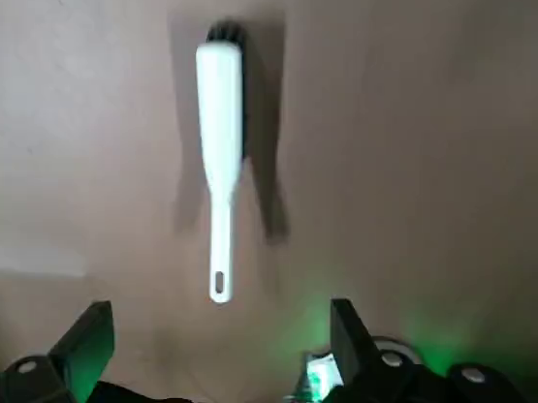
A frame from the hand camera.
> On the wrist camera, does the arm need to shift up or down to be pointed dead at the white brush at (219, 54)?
up
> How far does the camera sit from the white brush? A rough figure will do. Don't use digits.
twelve inches
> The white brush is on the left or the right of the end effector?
left
